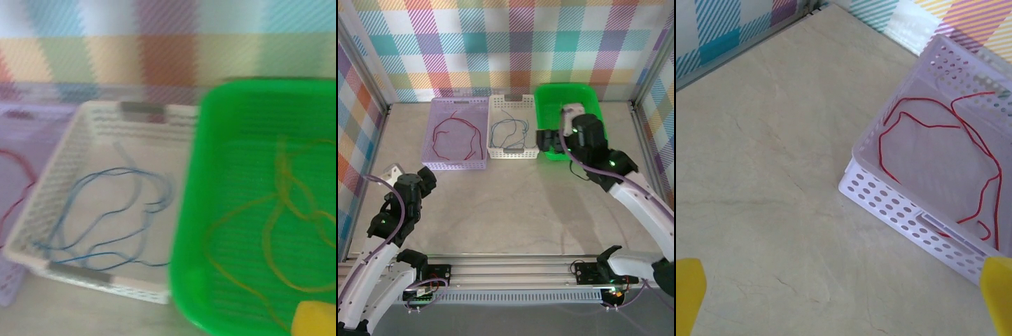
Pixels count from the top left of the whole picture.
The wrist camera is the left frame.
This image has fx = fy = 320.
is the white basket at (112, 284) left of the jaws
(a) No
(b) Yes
(b) Yes
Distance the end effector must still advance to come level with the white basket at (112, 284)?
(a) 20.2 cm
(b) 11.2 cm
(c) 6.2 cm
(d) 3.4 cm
(a) 20.2 cm
